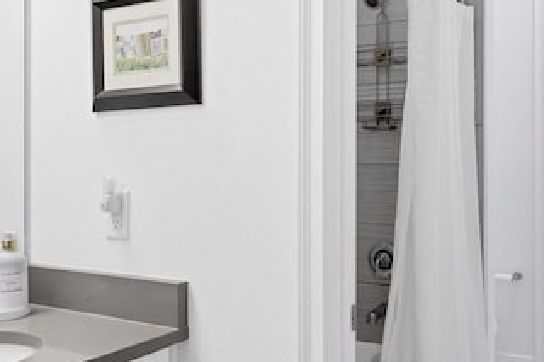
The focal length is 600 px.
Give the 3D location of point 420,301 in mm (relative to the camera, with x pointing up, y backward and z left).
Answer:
(-406, -1984, -502)

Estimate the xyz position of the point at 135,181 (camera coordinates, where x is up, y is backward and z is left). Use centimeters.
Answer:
(0, -155, 34)

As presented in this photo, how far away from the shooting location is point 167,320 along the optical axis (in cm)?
147

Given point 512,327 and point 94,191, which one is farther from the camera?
point 512,327

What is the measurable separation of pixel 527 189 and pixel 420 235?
1.64 meters

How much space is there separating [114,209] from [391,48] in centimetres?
159

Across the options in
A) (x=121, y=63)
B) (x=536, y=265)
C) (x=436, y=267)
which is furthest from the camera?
(x=536, y=265)

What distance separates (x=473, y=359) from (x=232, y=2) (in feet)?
5.39

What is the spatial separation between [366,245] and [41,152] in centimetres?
147

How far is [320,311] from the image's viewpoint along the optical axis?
127cm

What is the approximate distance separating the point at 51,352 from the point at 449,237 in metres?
1.28

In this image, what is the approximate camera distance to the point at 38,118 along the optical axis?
1.73 metres

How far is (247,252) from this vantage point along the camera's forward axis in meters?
1.37

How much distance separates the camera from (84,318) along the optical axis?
1583mm

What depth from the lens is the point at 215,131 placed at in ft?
4.63

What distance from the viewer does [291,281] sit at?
1304 mm

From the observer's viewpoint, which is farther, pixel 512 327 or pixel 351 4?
pixel 512 327

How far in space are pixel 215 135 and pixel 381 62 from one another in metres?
1.44

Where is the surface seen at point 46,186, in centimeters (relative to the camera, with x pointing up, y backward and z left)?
(-1, -172, 61)

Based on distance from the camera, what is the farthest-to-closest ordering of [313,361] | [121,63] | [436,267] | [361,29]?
[361,29]
[436,267]
[121,63]
[313,361]

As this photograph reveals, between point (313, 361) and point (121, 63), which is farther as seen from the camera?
point (121, 63)

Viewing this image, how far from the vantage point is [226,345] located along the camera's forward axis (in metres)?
1.40

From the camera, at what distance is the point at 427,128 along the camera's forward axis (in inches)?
79.4
